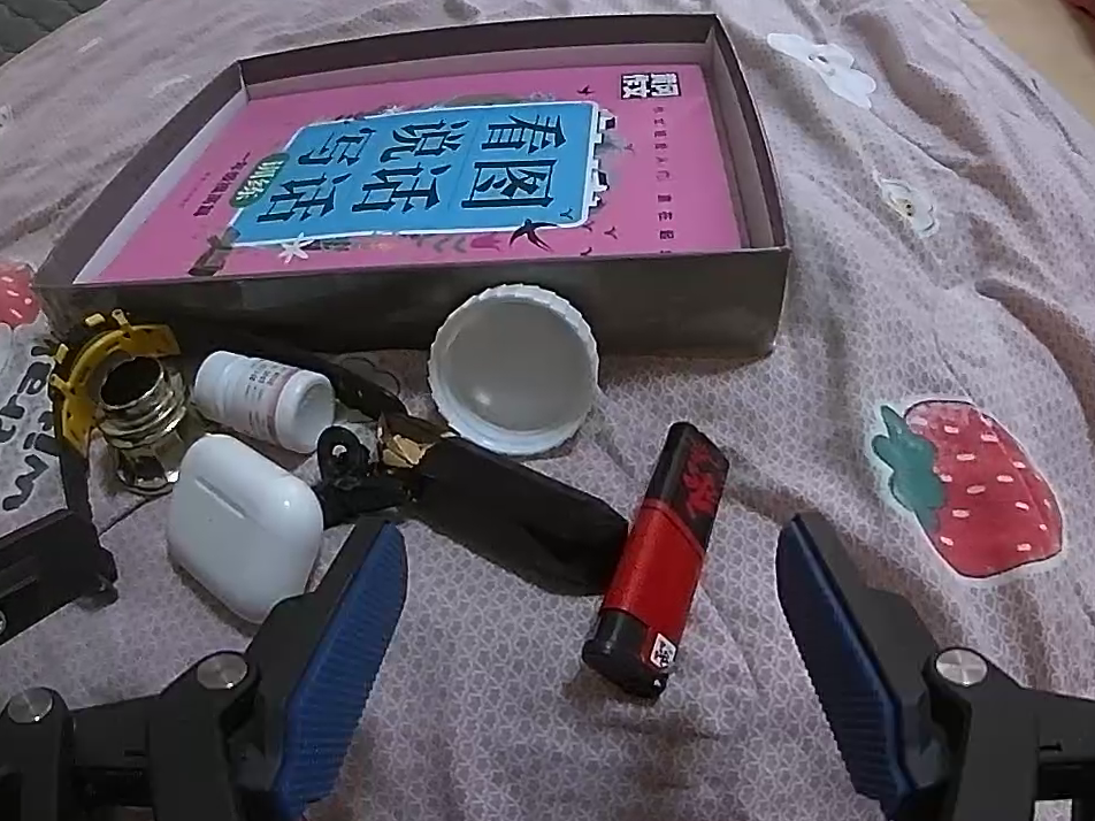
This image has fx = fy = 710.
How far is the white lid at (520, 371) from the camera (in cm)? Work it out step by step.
Real size: about 5.2 cm
Edges: (428, 368), (597, 374)
Apparent size = sqrt((597 - 428)^2 + (374 - 368)^2) = 169 px
Distance = focal length * real size / apparent size = 710 * 5.2 / 169 = 21.8 cm
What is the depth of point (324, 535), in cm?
19.2
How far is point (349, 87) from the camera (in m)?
0.397
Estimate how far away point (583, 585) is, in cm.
17.9
